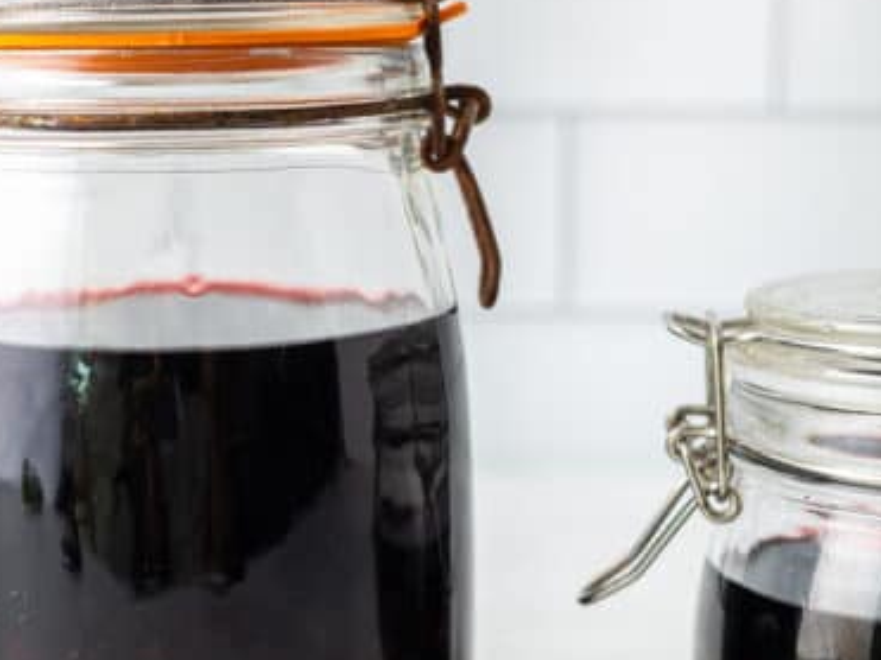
<question>Please report the distance between the lens and the metal bail closure seen at x=435, y=103.</question>
<answer>23.8 inches.</answer>
<question>If I'm looking through this camera, how far away is the glass jar seen at x=188, y=414?</question>
<answer>22.7 inches.</answer>
<question>camera to the orange rubber gasket distance pls</question>
<answer>22.4 inches.</answer>
<question>i need the depth for the glass lid seen at x=172, y=5</question>
<answer>22.4 inches.</answer>
<question>Estimate how far from the lens the metal wire clasp seen at x=692, y=457 is.</question>
<answer>24.6 inches.</answer>
